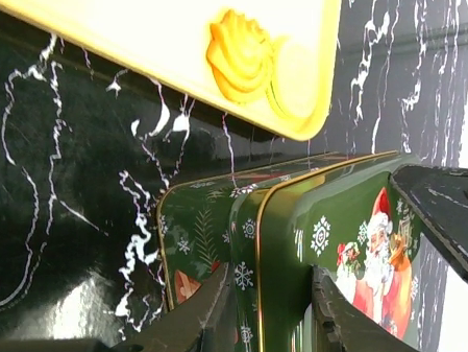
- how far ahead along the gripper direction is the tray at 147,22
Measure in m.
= 0.079
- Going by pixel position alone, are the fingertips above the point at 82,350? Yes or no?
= Yes.
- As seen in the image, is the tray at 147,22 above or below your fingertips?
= Above.
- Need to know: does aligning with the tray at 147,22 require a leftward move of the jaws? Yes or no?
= Yes.
